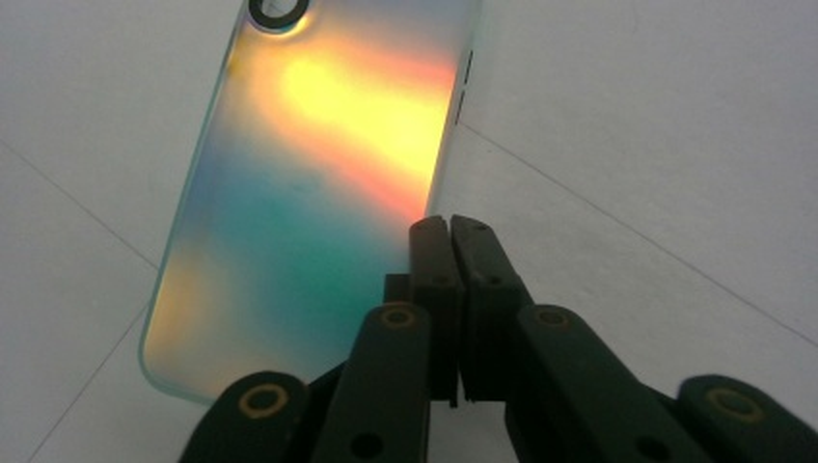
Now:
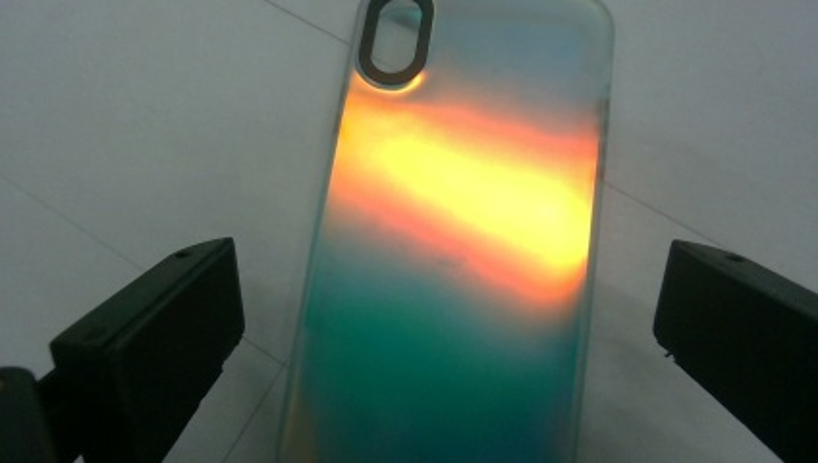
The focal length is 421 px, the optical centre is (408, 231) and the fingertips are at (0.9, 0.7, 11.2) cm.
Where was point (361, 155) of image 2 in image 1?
[242, 92]
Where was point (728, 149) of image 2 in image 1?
[595, 103]
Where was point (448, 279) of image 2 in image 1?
[300, 204]
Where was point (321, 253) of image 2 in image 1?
[197, 176]
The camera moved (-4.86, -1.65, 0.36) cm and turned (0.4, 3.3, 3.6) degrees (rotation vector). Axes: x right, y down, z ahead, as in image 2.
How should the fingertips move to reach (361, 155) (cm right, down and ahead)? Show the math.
Match in image 1: (242, 92)
Lens distortion: small
With the camera's turn undone = (242, 92) rotated by (-0.4, -3.3, -3.6) degrees = (205, 103)
Parallax in x = 205 - 361 = -156 px
Pixels from centre = 205 - 408 = -203 px
Depth = (focal length · move right - pixels from centre · move ahead) / parallax = (421 · (-4.86) - (-203) · 0.36) / (-156) = (-2046.06 - (-73.08)) / (-156) = -1972.98 / (-156) = 12.6 cm
Right of the camera = (x - centre x) · depth / focal length = (361 - 408) · 12.6 / 421 = -1.4 cm
Down from the camera = (y - centre y) · depth / focal length = (155 - 231) · 12.6 / 421 = -2.3 cm
Offset = (right, down, depth) - fingertips = (-1.4, -2.3, 12.6) - (0.9, 0.7, 11.2) = (-2.3, -3.0, 1.4) cm
Between the fingers? no
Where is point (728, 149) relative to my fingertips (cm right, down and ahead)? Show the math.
Match in image 1: (595, 103)
Lens distortion: small
With the camera's turn undone = (595, 103) rotated by (-0.4, -3.3, -3.6) degrees = (558, 99)
Parallax in x = 558 - 728 = -170 px
Pixels from centre = 558 - 408 = 150 px
Depth = (focal length · move right - pixels from centre · move ahead) / parallax = (421 · (-4.86) - 150 · 0.36) / (-170) = (-2046.06 - 54) / (-170) = -2100.06 / (-170) = 12.4 cm
Right of the camera = (x - centre x) · depth / focal length = (728 - 408) · 12.4 / 421 = 9.4 cm
Down from the camera = (y - centre y) · depth / focal length = (149 - 231) · 12.4 / 421 = -2.4 cm
Offset = (right, down, depth) - fingertips = (9.4, -2.4, 12.4) - (0.9, 0.7, 11.2) = (8.5, -3.1, 1.2) cm
Between the fingers? no
